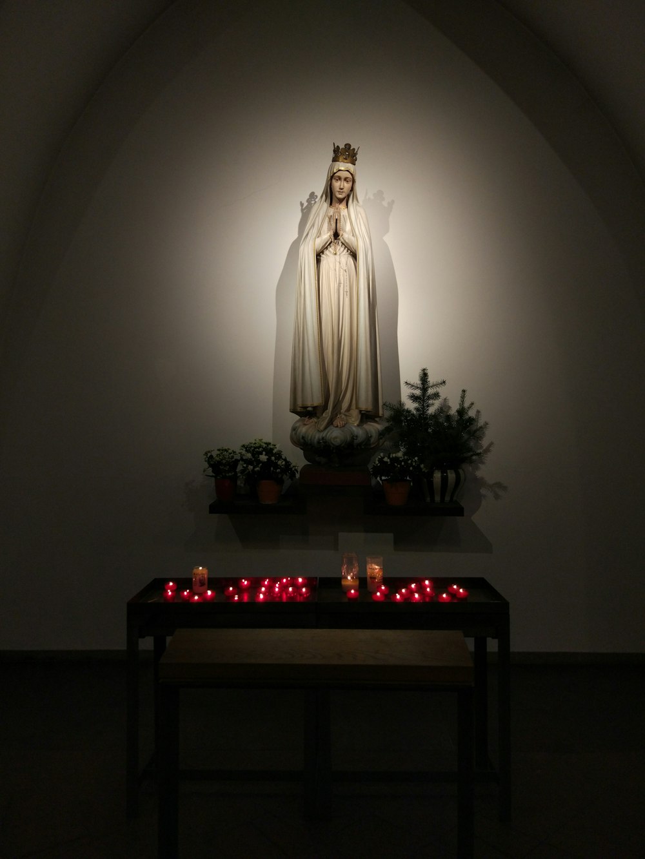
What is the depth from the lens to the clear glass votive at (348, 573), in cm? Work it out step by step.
Edges: (349, 553), (350, 591)
Real size across the view: about 16.8 cm
Size in the image = sqrt((350 - 349)^2 + (591 - 553)^2) = 38 px
Focal length: about 650 px
Depth = focal length * real size / size in the image = 650 * 16.8 / 38 = 287.4 cm
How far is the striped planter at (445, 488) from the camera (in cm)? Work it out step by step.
Edges: (425, 479), (464, 479)
Real size across the view: about 22.0 cm
Size in the image = 464 - 425 = 39 px
Depth = focal length * real size / size in the image = 650 * 22.0 / 39 = 366.7 cm
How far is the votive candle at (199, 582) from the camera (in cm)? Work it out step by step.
Edges: (200, 566), (200, 593)
Real size across the view: about 11.8 cm
Size in the image = 593 - 566 = 27 px
Depth = focal length * real size / size in the image = 650 * 11.8 / 27 = 284.1 cm
